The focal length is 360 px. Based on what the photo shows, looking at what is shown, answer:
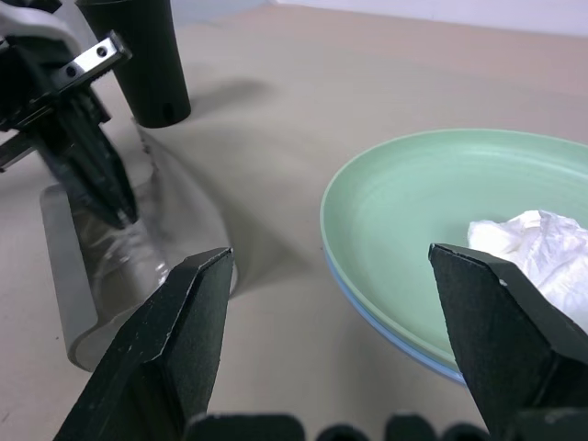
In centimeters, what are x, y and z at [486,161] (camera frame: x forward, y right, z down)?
(24.6, 13.5, -4.1)

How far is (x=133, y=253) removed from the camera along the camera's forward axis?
208mm

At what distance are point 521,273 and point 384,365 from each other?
9.2cm

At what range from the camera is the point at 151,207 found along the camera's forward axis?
24.4cm

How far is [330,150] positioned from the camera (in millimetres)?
295

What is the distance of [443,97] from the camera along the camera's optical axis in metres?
0.349

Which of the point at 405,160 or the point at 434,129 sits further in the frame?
the point at 434,129

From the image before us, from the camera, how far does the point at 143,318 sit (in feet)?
0.219

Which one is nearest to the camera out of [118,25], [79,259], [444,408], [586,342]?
[586,342]

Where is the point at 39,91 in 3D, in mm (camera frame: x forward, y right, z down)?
(182, -127, -66)

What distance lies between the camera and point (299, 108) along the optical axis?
36.0cm

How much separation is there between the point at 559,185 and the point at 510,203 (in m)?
0.036

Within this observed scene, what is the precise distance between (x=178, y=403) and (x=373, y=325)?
0.094 meters

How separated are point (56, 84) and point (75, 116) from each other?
0.017 metres

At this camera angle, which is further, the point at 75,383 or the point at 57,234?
the point at 57,234

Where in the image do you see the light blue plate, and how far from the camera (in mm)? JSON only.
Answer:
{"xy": [390, 334], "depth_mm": 134}

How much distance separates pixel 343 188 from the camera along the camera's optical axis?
0.703ft

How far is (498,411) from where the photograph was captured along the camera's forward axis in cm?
7.1
